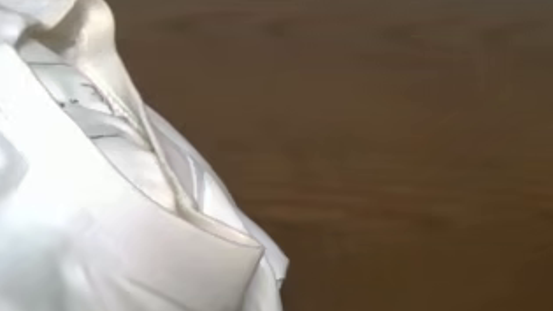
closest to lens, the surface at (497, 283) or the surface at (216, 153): surface at (497, 283)
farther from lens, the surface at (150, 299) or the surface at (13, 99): surface at (13, 99)
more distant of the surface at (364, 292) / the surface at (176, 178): surface at (364, 292)
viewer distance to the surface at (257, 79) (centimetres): 45.9
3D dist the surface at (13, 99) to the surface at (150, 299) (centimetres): 8.3
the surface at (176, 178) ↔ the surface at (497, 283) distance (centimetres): 20.1
